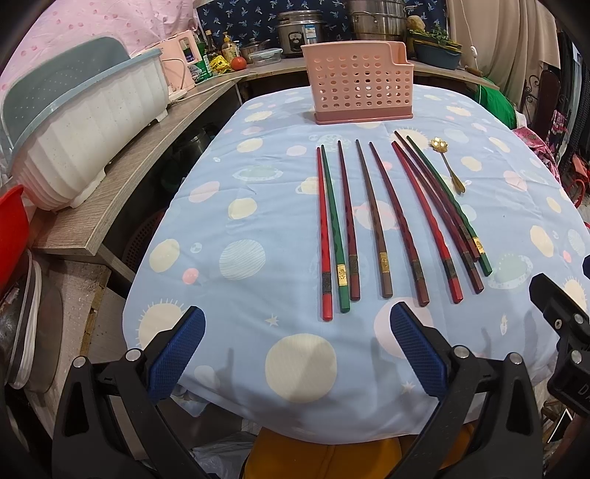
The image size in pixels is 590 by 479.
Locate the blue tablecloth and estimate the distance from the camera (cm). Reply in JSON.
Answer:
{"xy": [240, 221], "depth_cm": 24.2}

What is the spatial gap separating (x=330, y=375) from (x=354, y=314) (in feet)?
0.162

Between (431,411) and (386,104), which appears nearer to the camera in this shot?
(431,411)

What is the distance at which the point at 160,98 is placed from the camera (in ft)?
1.213

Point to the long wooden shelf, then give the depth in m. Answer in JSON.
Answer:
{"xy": [122, 184], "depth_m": 0.238}

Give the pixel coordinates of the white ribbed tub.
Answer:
[89, 129]

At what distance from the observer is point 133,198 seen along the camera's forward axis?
0.568 metres

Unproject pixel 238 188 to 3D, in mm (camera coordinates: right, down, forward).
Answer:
(-74, -66, 280)

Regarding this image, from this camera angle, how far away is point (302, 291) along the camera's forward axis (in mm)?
180

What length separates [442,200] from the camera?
0.206 metres

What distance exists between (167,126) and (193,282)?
33.9 centimetres

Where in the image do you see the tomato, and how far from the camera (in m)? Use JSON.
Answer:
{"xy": [239, 63], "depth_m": 0.792}

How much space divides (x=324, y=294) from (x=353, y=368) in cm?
6.2

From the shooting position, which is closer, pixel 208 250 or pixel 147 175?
pixel 208 250

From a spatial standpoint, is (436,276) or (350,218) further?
(350,218)

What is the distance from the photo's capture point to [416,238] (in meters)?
0.188

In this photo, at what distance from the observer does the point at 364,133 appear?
1.033 feet

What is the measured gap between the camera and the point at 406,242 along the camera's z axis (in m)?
0.186

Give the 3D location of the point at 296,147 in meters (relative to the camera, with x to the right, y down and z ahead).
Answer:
(0.001, -0.136, 0.317)

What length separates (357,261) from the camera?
0.186 meters

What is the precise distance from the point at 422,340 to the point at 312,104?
1.595 feet
